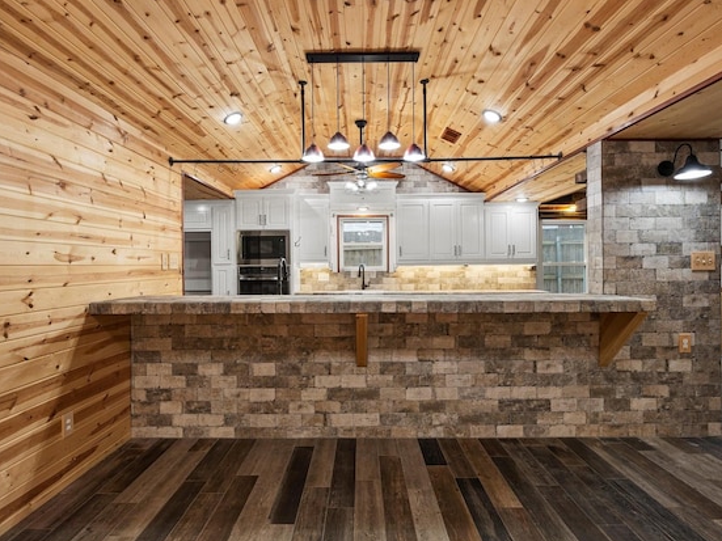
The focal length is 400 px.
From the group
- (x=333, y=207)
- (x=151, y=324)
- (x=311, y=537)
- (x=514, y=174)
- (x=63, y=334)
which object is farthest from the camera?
(x=333, y=207)

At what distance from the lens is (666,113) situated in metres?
2.50

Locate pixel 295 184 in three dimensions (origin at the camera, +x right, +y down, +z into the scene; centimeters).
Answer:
(-103, -136, 621)

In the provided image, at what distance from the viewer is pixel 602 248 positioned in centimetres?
303

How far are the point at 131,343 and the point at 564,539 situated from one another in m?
2.88

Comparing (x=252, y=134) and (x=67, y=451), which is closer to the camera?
(x=67, y=451)

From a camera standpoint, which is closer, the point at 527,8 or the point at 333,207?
the point at 527,8

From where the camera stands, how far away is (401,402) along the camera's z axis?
288cm

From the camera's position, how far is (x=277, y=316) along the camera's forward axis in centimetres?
284

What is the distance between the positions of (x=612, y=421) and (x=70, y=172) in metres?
3.94

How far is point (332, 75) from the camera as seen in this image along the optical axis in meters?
3.01

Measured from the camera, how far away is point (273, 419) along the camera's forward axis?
288 cm

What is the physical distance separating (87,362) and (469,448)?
2.52m

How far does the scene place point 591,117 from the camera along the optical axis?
3.02 meters

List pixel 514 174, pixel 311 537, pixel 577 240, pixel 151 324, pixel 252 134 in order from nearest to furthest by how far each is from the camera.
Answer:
pixel 311 537 < pixel 151 324 < pixel 252 134 < pixel 514 174 < pixel 577 240

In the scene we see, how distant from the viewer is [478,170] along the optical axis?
5.26 meters

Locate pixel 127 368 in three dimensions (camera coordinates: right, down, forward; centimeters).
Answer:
(-168, 71, 284)

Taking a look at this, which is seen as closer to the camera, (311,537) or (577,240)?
(311,537)

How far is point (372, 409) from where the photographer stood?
2880 mm

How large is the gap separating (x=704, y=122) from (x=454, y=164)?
2.93 m

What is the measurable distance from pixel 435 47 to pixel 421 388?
2316mm

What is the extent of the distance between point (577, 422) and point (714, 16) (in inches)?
98.9

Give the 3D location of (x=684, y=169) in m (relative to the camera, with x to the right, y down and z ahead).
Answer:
(2.19, -0.68, 2.73)
